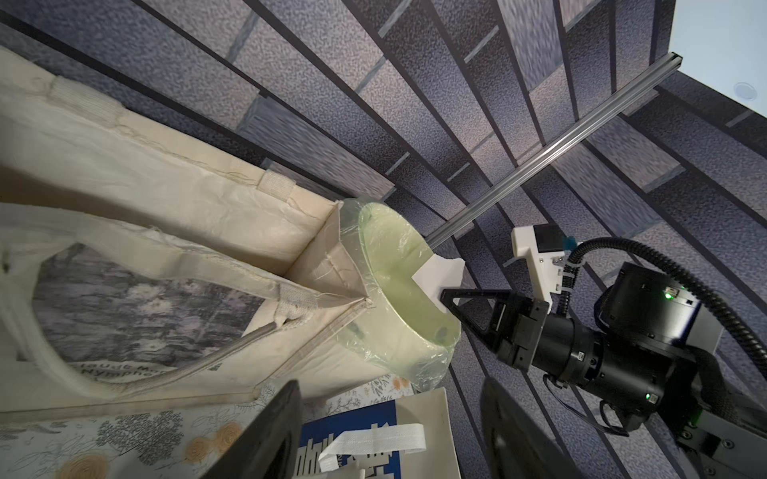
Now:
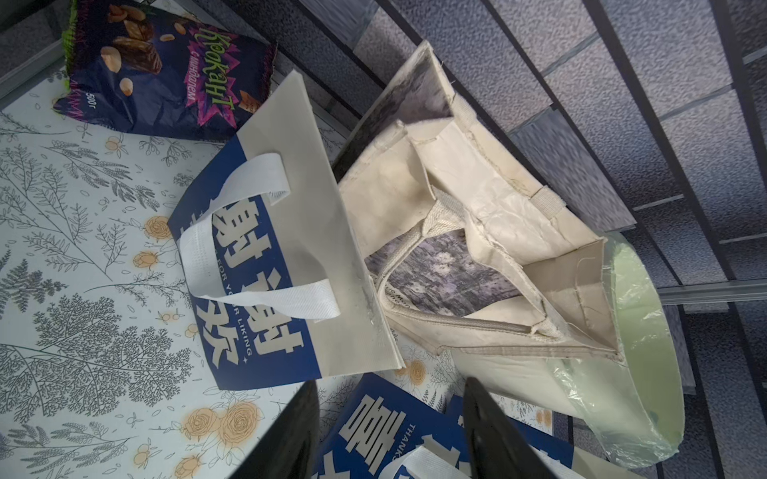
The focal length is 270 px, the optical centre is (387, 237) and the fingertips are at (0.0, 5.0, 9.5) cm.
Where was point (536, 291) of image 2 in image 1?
[271, 279]
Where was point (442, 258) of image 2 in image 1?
[142, 293]
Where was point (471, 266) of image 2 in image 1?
[193, 286]
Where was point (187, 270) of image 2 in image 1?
out of view
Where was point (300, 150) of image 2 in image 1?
out of view
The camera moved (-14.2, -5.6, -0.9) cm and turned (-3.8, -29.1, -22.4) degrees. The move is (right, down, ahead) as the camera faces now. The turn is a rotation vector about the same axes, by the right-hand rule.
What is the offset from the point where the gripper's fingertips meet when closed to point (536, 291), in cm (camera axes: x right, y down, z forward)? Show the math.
In image 1: (271, 279)
Lens distortion: small
With the camera's turn undone = (271, 279) rotated by (3.8, 29.1, 22.4) degrees = (409, 241)
Disparity in x = 409 - 536 = -127 px
Pixels from centre = 409 - 387 = 22 px
Depth = (focal length · move right - pixels from centre · move ahead) / disparity = (270 · (-14.2) - 22 · (-0.9)) / (-127) = (-3834 - (-19.8)) / (-127) = -3814.2 / (-127) = 30.0 cm
Right of the camera ≈ 16.5 cm
Down from the camera ≈ 5.6 cm
Offset = (right, down, depth) - fingertips = (16.5, 5.6, 30.0) - (0.0, 5.0, 9.5) = (16.5, 0.6, 20.5) cm
Would closing now pinch that exact spot? no
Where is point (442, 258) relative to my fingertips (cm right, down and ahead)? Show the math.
In image 1: (142, 293)
Lens distortion: small
With the camera's turn undone = (142, 293) rotated by (3.8, 29.1, 22.4) degrees = (323, 213)
Disparity in x = 323 - 442 = -119 px
Pixels from centre = 323 - 387 = -64 px
Depth = (focal length · move right - pixels from centre · move ahead) / disparity = (270 · (-14.2) - (-64) · (-0.9)) / (-119) = (-3834 - 57.6) / (-119) = -3891.6 / (-119) = 32.7 cm
Right of the camera ≈ 6.7 cm
Down from the camera ≈ 2.3 cm
Offset = (right, down, depth) - fingertips = (6.7, 2.3, 32.7) - (0.0, 5.0, 9.5) = (6.7, -2.7, 23.2) cm
Would closing now pinch that exact spot? no
